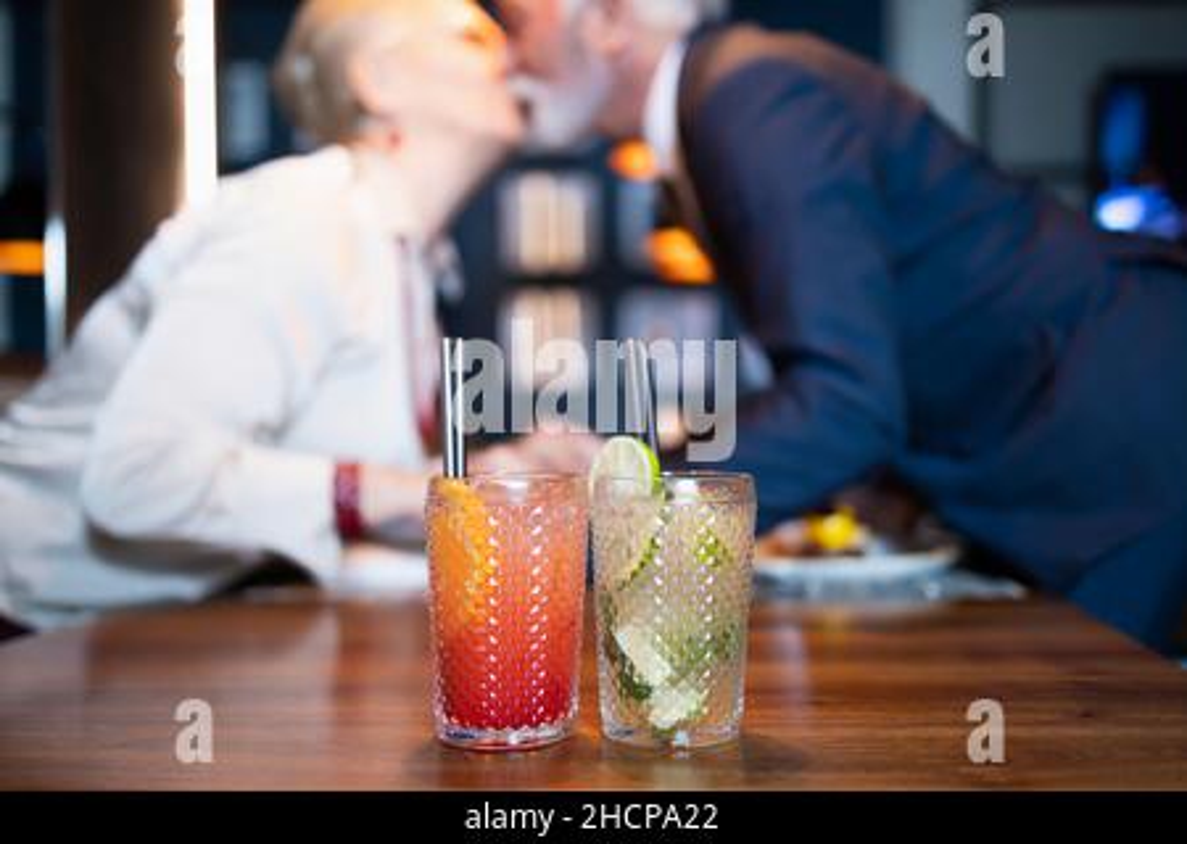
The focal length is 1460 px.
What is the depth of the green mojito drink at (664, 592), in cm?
77.0
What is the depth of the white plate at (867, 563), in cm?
148.6
